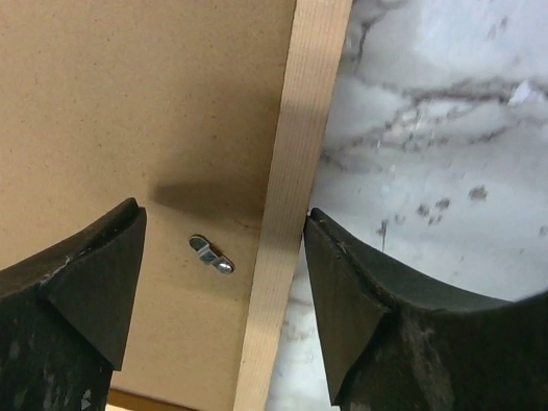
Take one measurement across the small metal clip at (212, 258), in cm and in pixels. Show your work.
Actual span ≈ 2.2 cm
Edges: (190, 237), (229, 273)
Apparent span = √((229 − 190)² + (273 − 237)²) = 53 px
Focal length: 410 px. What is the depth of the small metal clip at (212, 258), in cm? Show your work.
Depth = focal length × actual span / apparent span = 410 × 2.2 / 53 = 17.0 cm
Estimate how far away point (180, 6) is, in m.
0.124
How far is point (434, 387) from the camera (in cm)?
5.6
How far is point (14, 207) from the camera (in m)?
0.173
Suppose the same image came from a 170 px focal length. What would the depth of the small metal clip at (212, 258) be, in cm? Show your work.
Depth = focal length × actual span / apparent span = 170 × 2.2 / 53 = 7.1 cm
